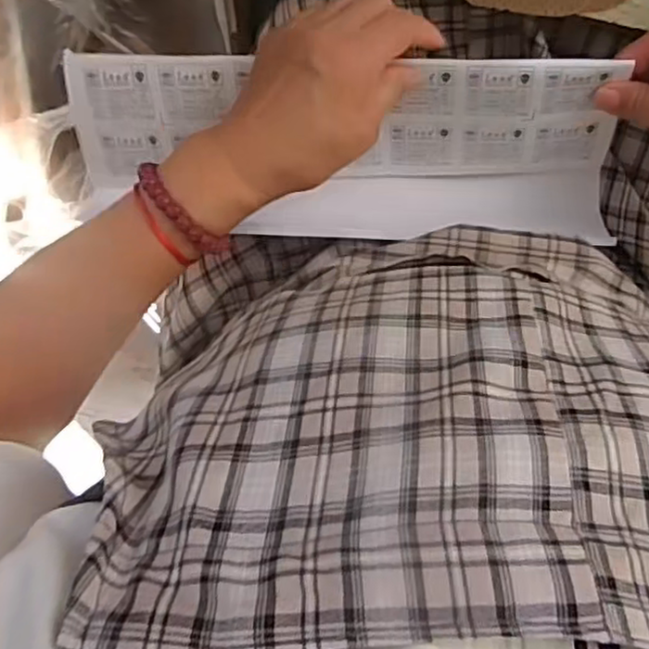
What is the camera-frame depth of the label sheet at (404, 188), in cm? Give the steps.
Edge pixels: (77, 142), (609, 149)
True size parallel to the image plane ≈ 33.1 cm
Apparent size = √((609 − 77)² + (149 − 142)²) = 532 px
Focal length ≈ 670 px
Distance from the camera = focal length × true size ÷ apparent size = 670 × 33.1 ÷ 532 = 41.7 cm
